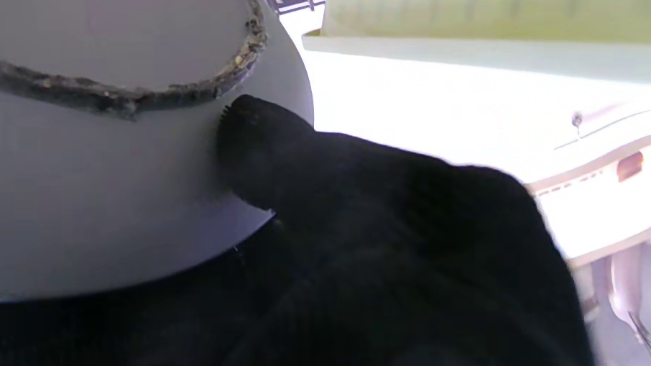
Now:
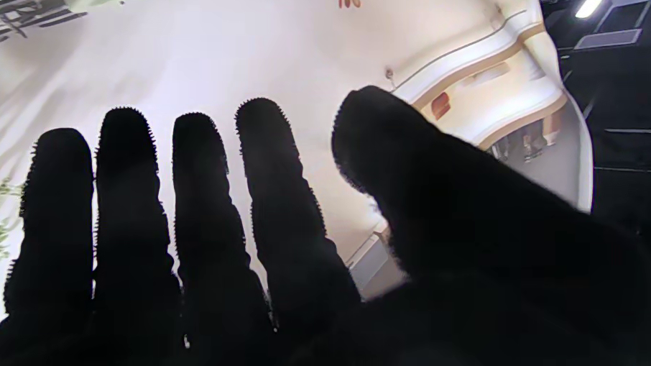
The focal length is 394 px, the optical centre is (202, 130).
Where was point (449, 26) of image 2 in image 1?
out of view
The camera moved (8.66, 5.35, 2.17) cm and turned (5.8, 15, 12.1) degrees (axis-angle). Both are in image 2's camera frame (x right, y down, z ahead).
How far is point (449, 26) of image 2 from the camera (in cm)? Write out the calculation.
Match in image 1: out of view, so can't triangulate
Depth by eye ~ 88.1 cm
